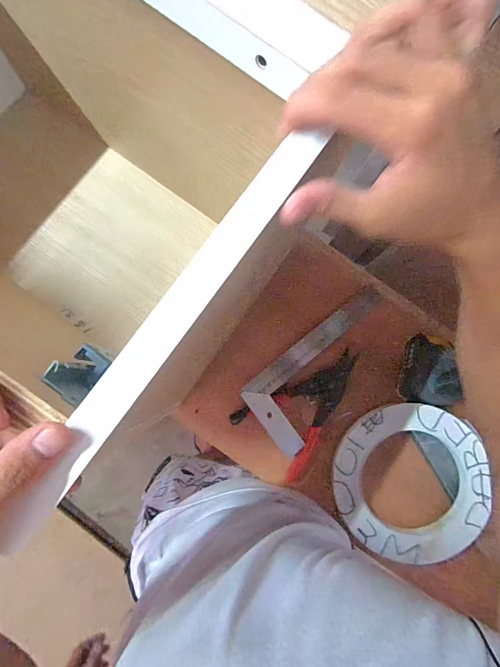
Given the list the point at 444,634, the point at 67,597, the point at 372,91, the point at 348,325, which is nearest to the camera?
the point at 372,91

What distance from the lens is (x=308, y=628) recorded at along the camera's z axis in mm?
231

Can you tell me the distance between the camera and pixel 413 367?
1.914 feet

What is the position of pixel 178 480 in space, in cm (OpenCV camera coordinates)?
(-13.2, 27.2, 65.5)

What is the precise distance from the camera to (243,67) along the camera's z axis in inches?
10.12

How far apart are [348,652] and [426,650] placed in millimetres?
47

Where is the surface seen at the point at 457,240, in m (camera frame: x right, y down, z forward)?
(0.133, -0.060, 0.228)

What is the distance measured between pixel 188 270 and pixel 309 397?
429mm

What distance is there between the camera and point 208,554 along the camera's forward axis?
0.37 metres

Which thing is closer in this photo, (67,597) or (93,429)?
(93,429)

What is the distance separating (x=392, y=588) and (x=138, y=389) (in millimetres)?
238

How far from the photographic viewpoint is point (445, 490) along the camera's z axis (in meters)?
0.59

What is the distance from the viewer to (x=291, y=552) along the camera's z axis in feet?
1.09

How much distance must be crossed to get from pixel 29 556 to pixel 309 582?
4.703 feet

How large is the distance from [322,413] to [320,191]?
0.44 meters

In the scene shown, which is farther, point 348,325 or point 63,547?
point 63,547

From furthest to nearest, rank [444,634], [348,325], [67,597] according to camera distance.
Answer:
1. [67,597]
2. [348,325]
3. [444,634]

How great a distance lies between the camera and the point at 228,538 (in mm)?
397

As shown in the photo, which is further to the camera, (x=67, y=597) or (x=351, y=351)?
(x=67, y=597)

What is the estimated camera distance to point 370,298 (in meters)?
0.62

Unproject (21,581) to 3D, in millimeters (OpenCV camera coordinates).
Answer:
(-793, 861, 1230)

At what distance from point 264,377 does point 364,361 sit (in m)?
0.18

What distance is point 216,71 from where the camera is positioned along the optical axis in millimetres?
292
